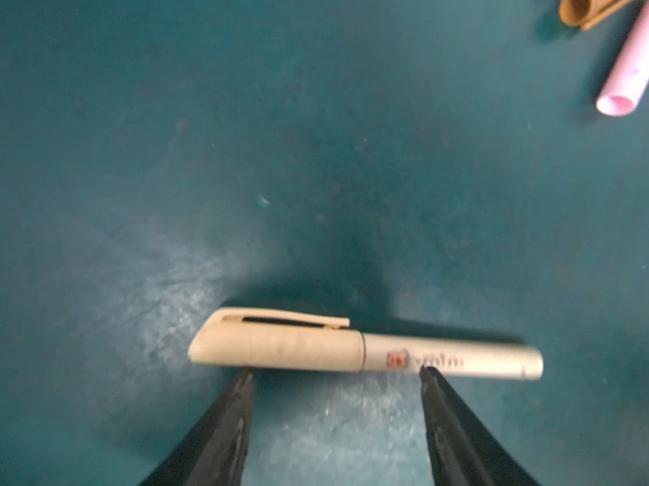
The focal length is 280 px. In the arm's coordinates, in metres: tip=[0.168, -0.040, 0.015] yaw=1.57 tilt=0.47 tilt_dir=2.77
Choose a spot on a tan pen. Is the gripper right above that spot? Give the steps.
Tan pen: at (364, 352)
Spot straight below the gripper: (326, 366)
Error right in the image ≈ 0.012 m
Error up in the image ≈ 0.009 m
Image right, in the arm's axes = (cos(yaw), sin(yaw)) = (cos(1.57), sin(1.57)) = (0.001, 1.000)
Image up, in the arm's axes = (-sin(yaw), cos(yaw)) = (-1.000, 0.001)
Move = error right × image right + error up × image up = 0.012 × (0.001, 1.000) + 0.009 × (-1.000, 0.001) = (-0.009, 0.012) m
New position = tip + move = (0.168, -0.040) + (-0.009, 0.012) = (0.159, -0.028) m
Distance to move = √((-0.009)² + 0.012²) = 0.015 m
Lined up (within 0.02 m)? 0.015 < 0.02, so yes
